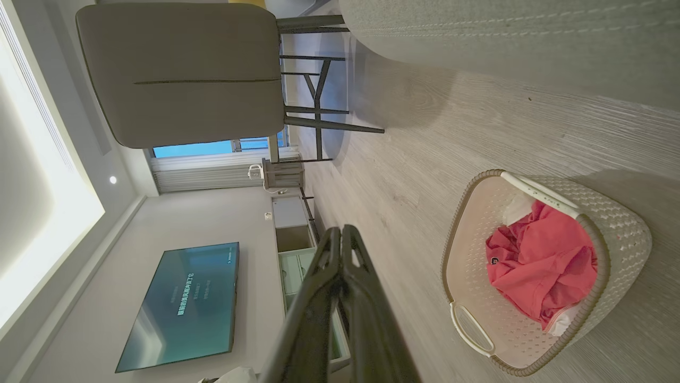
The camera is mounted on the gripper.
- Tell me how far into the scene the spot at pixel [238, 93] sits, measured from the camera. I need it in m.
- 0.86 m
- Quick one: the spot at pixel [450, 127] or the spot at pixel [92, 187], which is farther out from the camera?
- the spot at pixel [92, 187]
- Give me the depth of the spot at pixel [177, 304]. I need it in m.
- 1.99 m
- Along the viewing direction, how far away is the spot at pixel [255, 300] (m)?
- 2.14 m
